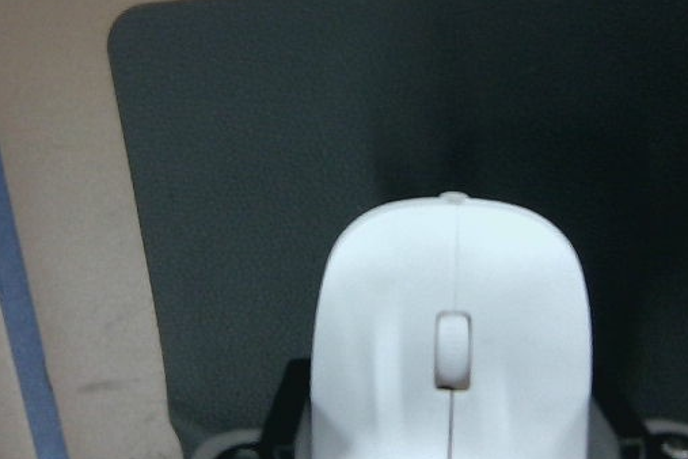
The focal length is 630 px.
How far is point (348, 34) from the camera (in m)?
0.155
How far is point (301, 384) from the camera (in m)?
0.138
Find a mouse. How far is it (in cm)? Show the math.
Location: (451, 353)
Edge pixels: (314, 339), (590, 339)
Size in pixels = 590 - 314 = 276 px
Physical size ≈ 5.8 cm
Distance from the camera = focal length · physical size / size in pixels = 630 · 5.8 / 276 = 13.2 cm
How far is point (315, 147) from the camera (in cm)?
16.0
